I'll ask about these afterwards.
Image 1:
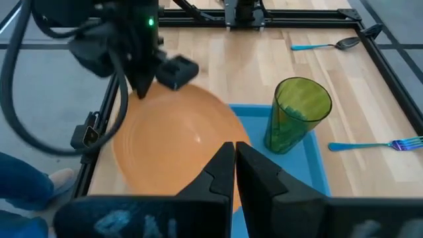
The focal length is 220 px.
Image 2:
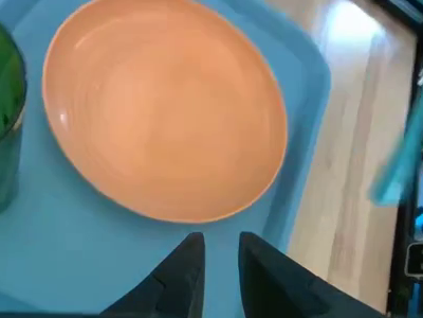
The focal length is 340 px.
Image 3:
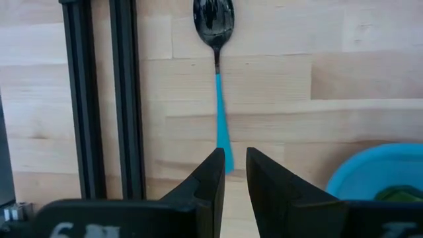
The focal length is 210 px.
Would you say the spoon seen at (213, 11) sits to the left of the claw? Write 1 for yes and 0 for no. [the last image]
1
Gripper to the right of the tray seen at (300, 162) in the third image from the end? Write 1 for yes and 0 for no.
0
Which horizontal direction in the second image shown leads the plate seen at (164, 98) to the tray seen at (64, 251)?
Left.
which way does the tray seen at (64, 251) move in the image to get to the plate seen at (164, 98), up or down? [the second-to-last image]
Up.
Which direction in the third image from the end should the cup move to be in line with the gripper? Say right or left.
Left.
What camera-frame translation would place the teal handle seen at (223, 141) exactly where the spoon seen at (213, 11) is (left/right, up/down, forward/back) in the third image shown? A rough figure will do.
1 cm left, then 13 cm up, then 3 cm back.
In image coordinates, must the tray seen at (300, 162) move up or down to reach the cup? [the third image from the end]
Up.
